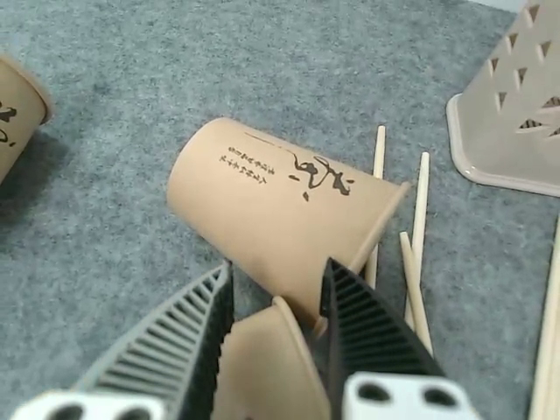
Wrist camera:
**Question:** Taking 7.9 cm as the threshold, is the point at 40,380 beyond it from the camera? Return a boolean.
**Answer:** true

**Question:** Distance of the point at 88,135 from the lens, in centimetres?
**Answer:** It's roughly 23.9 cm from the lens.

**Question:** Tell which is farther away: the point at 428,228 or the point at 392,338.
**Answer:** The point at 428,228.

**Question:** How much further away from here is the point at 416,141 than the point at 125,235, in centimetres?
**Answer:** by 6.0 cm

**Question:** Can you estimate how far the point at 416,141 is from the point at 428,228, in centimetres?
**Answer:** Just about 7.2 cm.

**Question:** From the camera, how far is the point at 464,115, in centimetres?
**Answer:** That's 26.0 cm.

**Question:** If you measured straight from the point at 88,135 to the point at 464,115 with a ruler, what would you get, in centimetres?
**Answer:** Around 23.6 cm, point to point.

